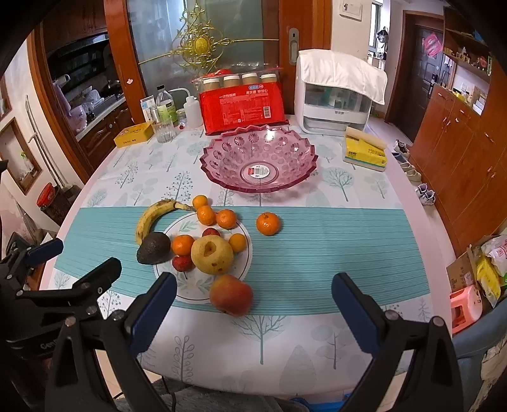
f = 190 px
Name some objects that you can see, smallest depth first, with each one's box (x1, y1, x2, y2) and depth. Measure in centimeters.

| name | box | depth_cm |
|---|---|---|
| yellow pear | [191, 235, 234, 275] | 30.2 |
| dark avocado | [137, 232, 171, 265] | 32.2 |
| white plate | [154, 212, 253, 304] | 32.5 |
| orange tangerine | [171, 235, 194, 256] | 33.5 |
| orange tangerine | [228, 233, 247, 253] | 34.8 |
| orange tangerine | [256, 212, 280, 236] | 35.8 |
| orange tangerine | [216, 209, 237, 229] | 37.3 |
| orange tangerine | [196, 205, 216, 226] | 37.8 |
| yellow banana | [135, 199, 195, 245] | 40.8 |
| orange tangerine | [192, 195, 208, 210] | 41.0 |
| yellow tissue pack | [343, 135, 387, 171] | 47.1 |
| white storage box | [295, 49, 387, 136] | 47.5 |
| pink glass bowl | [200, 126, 318, 193] | 52.3 |
| red plastic package | [200, 82, 286, 134] | 56.3 |
| green plastic bottle | [156, 85, 177, 124] | 62.9 |
| yellow box | [114, 122, 154, 148] | 63.3 |

